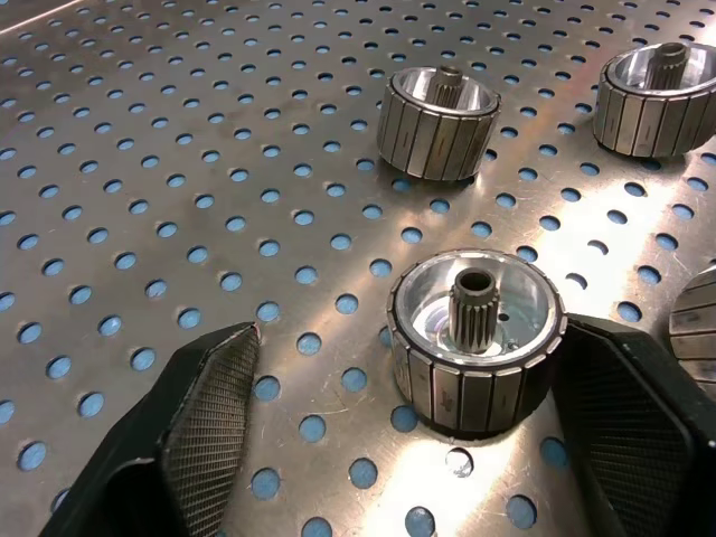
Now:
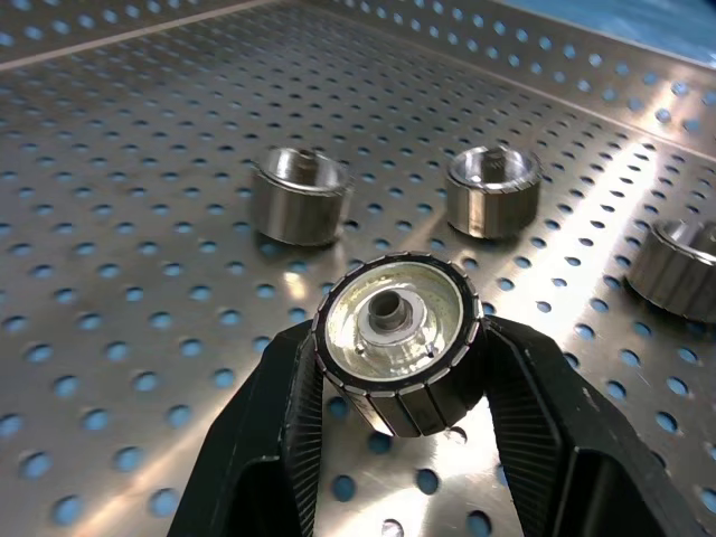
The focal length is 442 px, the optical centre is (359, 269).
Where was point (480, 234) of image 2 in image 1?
[647, 153]
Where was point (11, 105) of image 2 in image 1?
[83, 48]
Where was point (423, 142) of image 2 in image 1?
[543, 54]
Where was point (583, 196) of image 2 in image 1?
out of view
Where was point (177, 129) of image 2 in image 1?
[266, 59]
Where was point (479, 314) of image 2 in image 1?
on the gripper
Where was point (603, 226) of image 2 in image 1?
out of view
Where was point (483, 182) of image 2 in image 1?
[651, 88]
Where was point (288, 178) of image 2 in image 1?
[430, 101]
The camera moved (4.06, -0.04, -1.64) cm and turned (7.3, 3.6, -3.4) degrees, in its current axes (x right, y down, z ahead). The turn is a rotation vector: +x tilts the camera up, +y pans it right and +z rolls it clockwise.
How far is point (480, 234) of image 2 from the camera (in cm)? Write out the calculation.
Match in image 1: (647, 153)
Lens distortion: small
With the camera's turn undone = (647, 153) rotated by (-7.3, -3.6, 3.4) degrees = (608, 230)
Shift in x = 608 - 480 = 128 px
Pixels from centre = 608 - 359 = 249 px
Depth = (focal length * move right - pixels from centre * move ahead) / shift = (442 * 4.06 - 249 * (-1.64)) / 128 = (1794.52 - (-408.36)) / 128 = 2202.88 / 128 = 17.2 cm
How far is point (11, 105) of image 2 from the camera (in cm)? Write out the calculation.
Match in image 1: (83, 48)
Lens distortion: small
With the camera's turn undone = (83, 48) rotated by (-7.3, -3.6, 3.4) degrees = (72, 91)
Shift in x = 72 - 11 = 61 px
Pixels from centre = 72 - 359 = -287 px
Depth = (focal length * move right - pixels from centre * move ahead) / shift = (442 * 4.06 - (-287) * (-1.64)) / 61 = (1794.52 - 470.68) / 61 = 1323.84 / 61 = 21.7 cm
